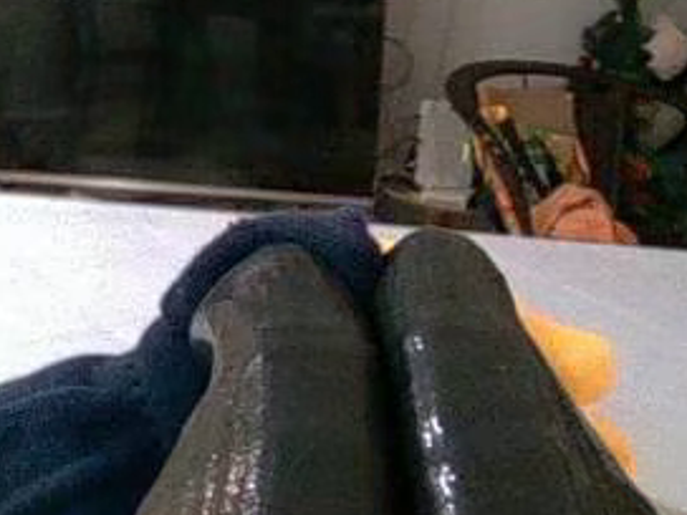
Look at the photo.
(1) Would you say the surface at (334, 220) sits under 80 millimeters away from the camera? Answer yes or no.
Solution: No
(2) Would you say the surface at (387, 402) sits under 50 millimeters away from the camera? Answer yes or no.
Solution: No
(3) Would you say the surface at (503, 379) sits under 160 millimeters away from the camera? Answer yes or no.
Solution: Yes
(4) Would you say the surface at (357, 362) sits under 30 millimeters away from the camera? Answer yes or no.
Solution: No
